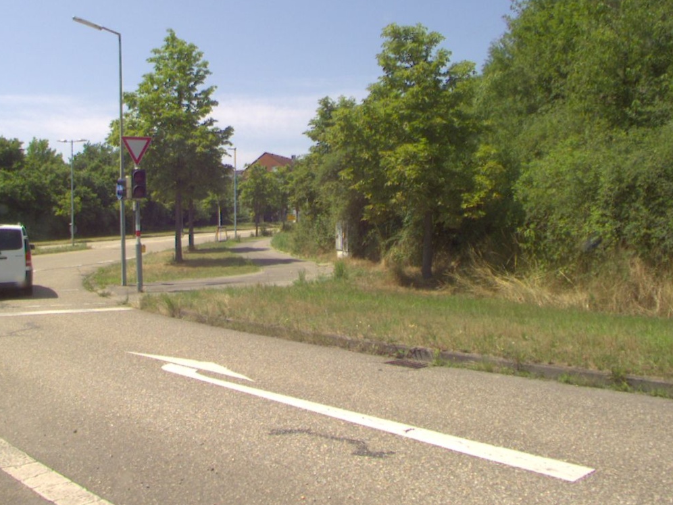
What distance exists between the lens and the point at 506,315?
11.9m

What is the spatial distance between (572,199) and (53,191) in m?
65.0

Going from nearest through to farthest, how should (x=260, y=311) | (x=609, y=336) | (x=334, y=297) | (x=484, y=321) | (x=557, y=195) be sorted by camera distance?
(x=609, y=336)
(x=484, y=321)
(x=260, y=311)
(x=334, y=297)
(x=557, y=195)

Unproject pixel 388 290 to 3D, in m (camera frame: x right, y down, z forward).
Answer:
(1.17, 0.87, 16.38)

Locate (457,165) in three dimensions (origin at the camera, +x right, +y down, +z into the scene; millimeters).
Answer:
(3417, -2427, 20150)

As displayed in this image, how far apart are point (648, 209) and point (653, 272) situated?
1243mm

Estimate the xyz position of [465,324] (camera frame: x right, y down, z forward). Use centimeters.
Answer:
(182, 101, 1017)

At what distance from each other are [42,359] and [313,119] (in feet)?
79.2

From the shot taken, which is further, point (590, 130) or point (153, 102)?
point (153, 102)

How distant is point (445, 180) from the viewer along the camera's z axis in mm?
16828

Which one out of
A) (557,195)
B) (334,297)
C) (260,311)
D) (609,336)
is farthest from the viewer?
(557,195)

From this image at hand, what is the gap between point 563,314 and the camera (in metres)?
12.6

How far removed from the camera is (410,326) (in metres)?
10.3

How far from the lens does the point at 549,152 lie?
19208 millimetres

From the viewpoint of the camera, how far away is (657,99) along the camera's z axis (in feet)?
56.1

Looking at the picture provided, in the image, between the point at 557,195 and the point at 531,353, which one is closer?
the point at 531,353

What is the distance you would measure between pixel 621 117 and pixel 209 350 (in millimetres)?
12584

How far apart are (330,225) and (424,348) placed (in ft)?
67.0

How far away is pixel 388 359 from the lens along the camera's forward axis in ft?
28.0

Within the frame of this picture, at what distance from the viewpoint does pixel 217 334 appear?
10191mm

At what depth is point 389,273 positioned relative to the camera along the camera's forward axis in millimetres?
18094

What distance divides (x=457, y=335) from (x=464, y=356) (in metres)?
0.93
